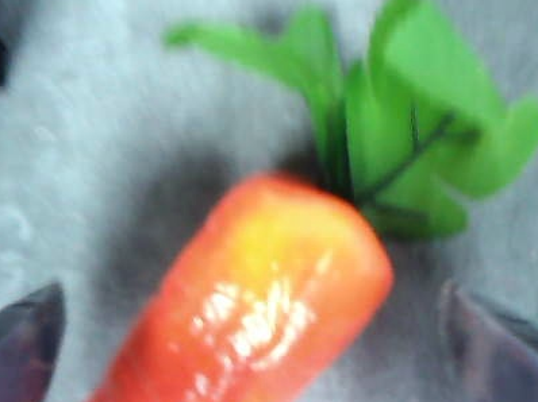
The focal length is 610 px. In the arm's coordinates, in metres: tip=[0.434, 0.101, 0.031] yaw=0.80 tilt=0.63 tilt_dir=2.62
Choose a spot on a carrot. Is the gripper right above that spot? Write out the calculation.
Carrot: pixel (221, 354)
Where the gripper would land: (256, 298)
Gap right in the image ≈ -0.004 m
Gap up in the image ≈ -0.011 m
Image right, in the arm's axes = (cos(yaw), sin(yaw)) = (cos(0.80), sin(0.80)) = (0.697, 0.717)
Image up, in the arm's axes = (-sin(yaw), cos(yaw)) = (-0.717, 0.697)
Move = gap right · image right + gap up · image up = -0.004 · (0.697, 0.717) + (-0.011) · (-0.717, 0.697) = (0.005, -0.011) m
Goal = tip + move = (0.434, 0.101) + (0.005, -0.011) = (0.439, 0.090) m
Length of the move = √(0.005² + (-0.011)²) = 0.012 m
Lined up (within 0.02 m)? 0.012 < 0.02, so yes
